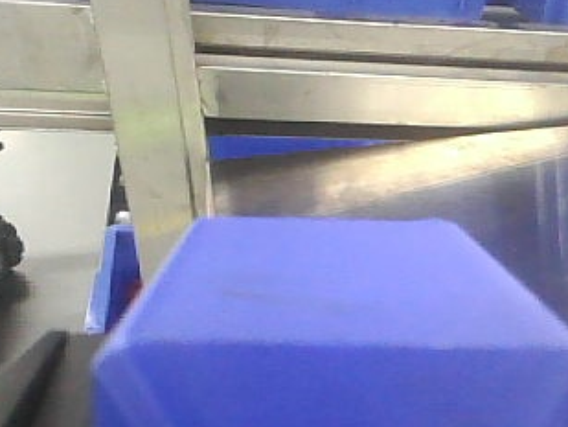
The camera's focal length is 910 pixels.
how far away is the surface at (68,339) from the camera in this shot
Give it in cm. Answer in a sentence. Answer: The camera is 11.3 cm from the surface at (68,339).
Tell me which of the surface at (90,52) and the surface at (10,238) sits nearer to the lens. Answer in a sentence. Answer: The surface at (90,52) is closer.
Need depth of the surface at (392,74) from the camera. Give it in cm. Tell me briefly. Answer: 67.1 cm, roughly.
Which is further into the scene, the surface at (258,183) or the surface at (484,313)? Answer in a sentence. Answer: That's the surface at (258,183).
depth of the surface at (488,115)
Give it in cm. Tell me briefly. Answer: Roughly 69.4 cm from the viewpoint.
